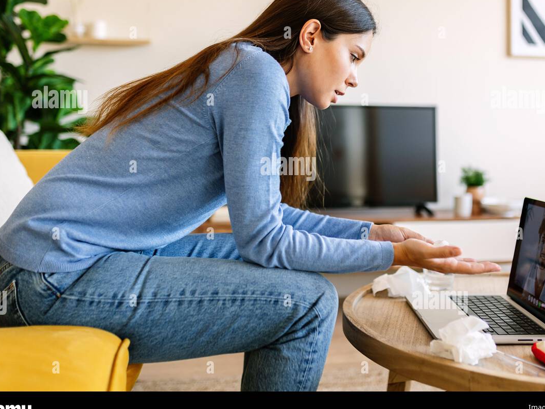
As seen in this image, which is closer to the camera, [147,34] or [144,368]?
[144,368]

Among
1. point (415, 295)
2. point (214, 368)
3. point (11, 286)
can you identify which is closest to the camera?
point (11, 286)

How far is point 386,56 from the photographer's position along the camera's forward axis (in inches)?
127

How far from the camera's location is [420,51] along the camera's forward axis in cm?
326

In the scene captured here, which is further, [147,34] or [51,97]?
[147,34]

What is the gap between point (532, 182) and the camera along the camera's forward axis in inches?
135

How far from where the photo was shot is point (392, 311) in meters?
1.14

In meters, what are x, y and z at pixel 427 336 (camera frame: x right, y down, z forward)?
(0.27, 0.23, 0.97)

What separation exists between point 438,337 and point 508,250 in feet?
7.55

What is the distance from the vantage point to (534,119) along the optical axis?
3400mm

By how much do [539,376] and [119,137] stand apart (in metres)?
0.77

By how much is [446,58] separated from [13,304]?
2.96 metres

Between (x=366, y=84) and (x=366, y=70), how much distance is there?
0.27ft

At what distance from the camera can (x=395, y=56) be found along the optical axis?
10.6 ft

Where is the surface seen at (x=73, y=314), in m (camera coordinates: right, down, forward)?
(-0.32, 0.18, 0.90)

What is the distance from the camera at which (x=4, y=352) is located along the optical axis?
80 cm

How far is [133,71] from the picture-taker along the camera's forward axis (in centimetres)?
309

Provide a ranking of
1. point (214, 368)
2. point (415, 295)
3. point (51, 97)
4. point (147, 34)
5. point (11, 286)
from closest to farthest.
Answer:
point (11, 286) → point (415, 295) → point (214, 368) → point (51, 97) → point (147, 34)

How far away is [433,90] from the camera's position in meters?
3.28

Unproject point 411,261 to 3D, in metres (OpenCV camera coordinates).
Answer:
(0.25, 0.10, 0.98)

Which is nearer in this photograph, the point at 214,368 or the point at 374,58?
the point at 214,368

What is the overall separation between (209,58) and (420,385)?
140 cm
